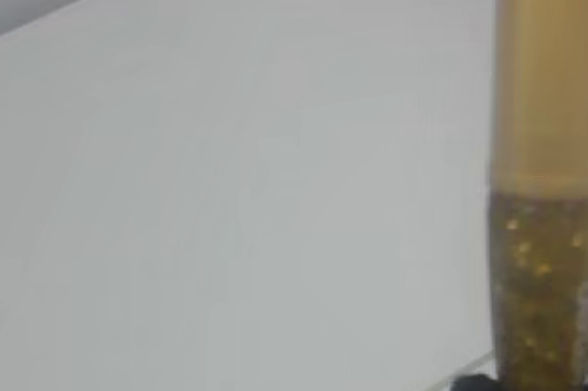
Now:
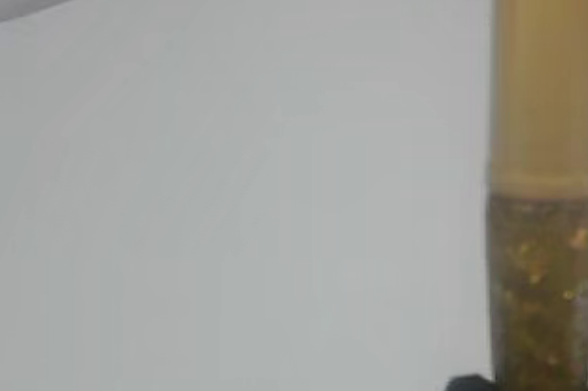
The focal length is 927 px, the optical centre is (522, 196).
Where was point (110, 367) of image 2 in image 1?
[124, 383]
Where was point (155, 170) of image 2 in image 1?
[132, 198]
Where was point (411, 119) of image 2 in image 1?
[358, 134]
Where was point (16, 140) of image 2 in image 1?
out of view
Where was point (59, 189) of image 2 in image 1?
[45, 222]
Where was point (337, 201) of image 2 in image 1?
[301, 216]
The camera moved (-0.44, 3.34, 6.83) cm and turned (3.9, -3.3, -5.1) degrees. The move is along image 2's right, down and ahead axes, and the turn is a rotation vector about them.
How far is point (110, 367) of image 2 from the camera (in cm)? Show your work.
In image 1: (124, 383)
Lens distortion: small
With the camera's turn undone = (124, 383) rotated by (-3.9, 3.3, 5.1) degrees = (163, 411)
Disparity in x = 163 - 110 = 53 px
Pixels from centre = 163 - 522 = -359 px
Depth = (focal length × move right - pixels from centre × move ahead) / disparity = (927 × (-0.44) - (-359) × 6.83) / 53 = (-407.88 - (-2451.97)) / 53 = 2044.09 / 53 = 38.6 cm
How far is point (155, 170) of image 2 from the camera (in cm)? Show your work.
In image 1: (132, 198)
Lens distortion: small
With the camera's turn undone = (132, 198) rotated by (-3.9, 3.3, 5.1) degrees = (192, 229)
Disparity in y = 229 - 170 = 59 px
Pixels from centre = 229 - 196 = 33 px
Depth = (focal length × move down - pixels from centre × move ahead) / disparity = (927 × 3.34 - 33 × 6.83) / 59 = (3096.18 - 225.39) / 59 = 2870.79 / 59 = 48.7 cm
